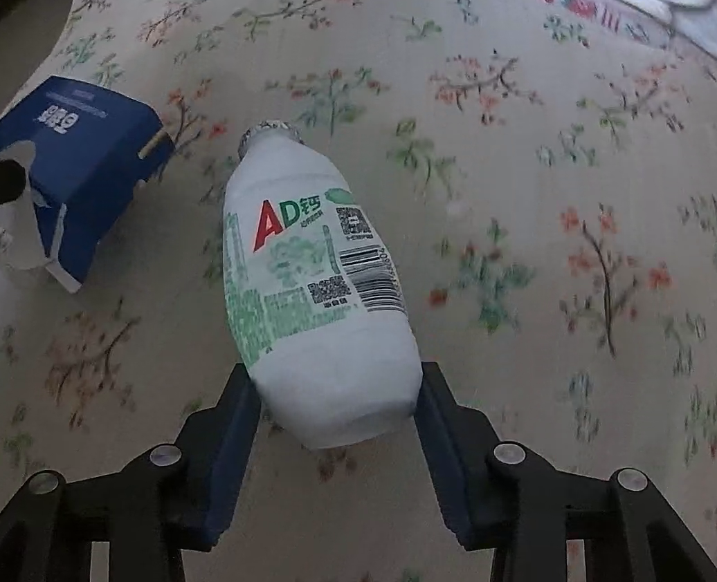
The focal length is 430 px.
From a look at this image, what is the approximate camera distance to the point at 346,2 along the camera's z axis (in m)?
0.21

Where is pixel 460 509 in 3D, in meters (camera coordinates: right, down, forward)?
(0.019, 0.040, 0.070)

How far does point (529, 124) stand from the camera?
17.3cm

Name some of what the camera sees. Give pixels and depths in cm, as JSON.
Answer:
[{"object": "white AD milk bottle", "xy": [314, 278], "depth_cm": 10.6}, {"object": "box", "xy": [85, 140], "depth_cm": 12.4}]

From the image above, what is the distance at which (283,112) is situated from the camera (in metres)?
0.18

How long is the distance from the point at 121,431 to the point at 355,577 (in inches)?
3.90

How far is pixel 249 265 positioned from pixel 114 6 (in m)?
0.29

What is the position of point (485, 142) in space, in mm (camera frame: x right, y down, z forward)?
(55, -63, 170)

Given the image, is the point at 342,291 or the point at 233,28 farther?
the point at 233,28

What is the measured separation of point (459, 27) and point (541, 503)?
0.22 m

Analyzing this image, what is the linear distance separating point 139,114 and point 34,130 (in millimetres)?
54

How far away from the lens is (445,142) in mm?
171

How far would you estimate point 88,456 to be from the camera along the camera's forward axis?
0.438 feet

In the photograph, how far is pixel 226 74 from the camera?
0.631 feet

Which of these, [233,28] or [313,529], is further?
[233,28]

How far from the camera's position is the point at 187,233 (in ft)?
0.53

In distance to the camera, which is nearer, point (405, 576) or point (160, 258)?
point (405, 576)

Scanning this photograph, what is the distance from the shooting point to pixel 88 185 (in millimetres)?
118
